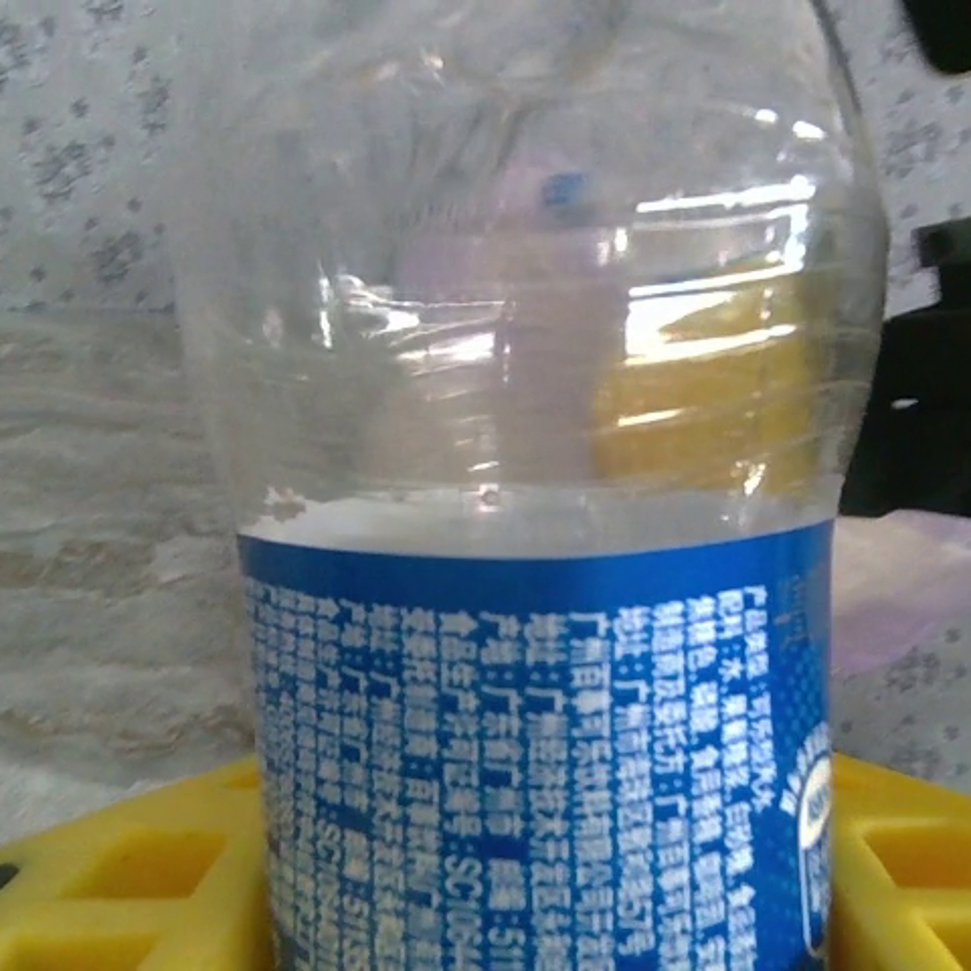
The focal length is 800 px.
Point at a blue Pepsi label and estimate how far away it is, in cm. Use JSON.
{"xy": [537, 763], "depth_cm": 5.4}
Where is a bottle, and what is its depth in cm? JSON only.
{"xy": [506, 565], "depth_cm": 5.6}
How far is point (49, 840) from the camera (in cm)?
6.8
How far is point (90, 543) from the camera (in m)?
0.45
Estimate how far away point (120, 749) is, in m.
0.37
